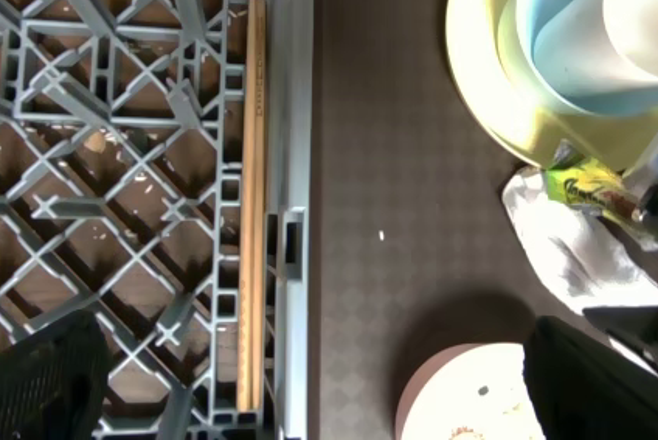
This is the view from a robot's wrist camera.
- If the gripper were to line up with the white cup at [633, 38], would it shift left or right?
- right
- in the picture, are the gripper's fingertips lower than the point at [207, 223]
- yes
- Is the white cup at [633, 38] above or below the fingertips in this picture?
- above
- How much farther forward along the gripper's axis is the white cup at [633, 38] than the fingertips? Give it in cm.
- around 19.7 centimetres
